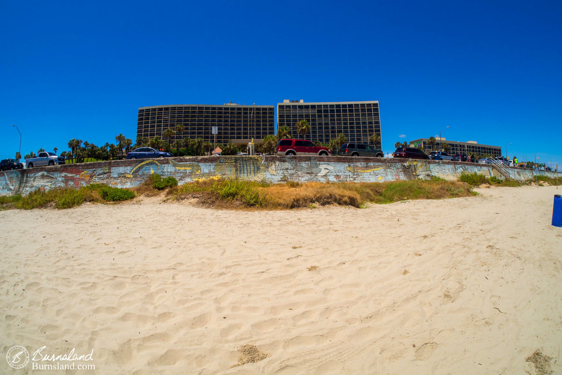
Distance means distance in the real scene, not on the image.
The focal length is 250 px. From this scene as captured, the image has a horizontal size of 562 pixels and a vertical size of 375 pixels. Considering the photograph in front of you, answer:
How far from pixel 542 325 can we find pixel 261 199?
8340 millimetres

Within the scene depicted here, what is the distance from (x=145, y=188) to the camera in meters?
12.9

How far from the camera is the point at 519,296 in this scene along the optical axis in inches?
134

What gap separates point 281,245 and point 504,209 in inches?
399

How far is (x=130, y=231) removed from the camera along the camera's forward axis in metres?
6.69

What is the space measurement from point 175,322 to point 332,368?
1.80 meters

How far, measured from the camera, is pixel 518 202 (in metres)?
12.1

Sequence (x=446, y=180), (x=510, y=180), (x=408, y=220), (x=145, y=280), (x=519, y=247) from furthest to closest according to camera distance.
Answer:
(x=510, y=180)
(x=446, y=180)
(x=408, y=220)
(x=519, y=247)
(x=145, y=280)

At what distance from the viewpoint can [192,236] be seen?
20.3ft

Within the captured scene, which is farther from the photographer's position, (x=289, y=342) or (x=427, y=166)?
(x=427, y=166)

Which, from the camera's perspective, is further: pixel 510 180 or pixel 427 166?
pixel 510 180

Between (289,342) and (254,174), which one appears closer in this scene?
(289,342)

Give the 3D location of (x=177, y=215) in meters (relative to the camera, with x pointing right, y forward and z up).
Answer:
(-3.53, 8.53, -0.96)

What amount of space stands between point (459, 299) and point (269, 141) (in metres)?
65.5

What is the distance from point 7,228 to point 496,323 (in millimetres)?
11567

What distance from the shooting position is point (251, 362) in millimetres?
2367

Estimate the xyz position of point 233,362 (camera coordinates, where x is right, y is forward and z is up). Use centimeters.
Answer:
(-44, 235, -164)

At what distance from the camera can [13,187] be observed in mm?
16344

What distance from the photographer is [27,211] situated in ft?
34.6

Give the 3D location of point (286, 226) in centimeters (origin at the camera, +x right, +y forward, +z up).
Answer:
(17, 730, -114)

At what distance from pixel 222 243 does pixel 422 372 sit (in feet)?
14.2

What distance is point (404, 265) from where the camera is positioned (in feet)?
14.8

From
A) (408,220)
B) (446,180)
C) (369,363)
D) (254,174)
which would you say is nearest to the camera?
(369,363)
